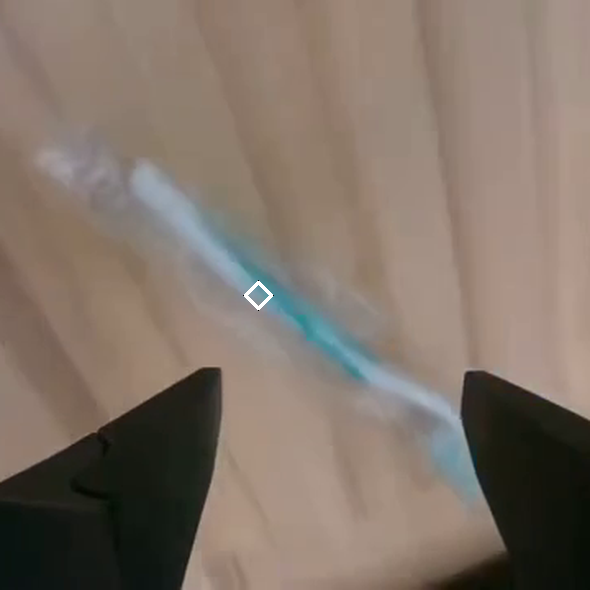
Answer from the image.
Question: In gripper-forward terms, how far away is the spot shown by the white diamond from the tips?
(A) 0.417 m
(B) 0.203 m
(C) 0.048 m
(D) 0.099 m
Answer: C

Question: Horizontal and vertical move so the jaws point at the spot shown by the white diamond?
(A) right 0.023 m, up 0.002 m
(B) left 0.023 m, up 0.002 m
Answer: B

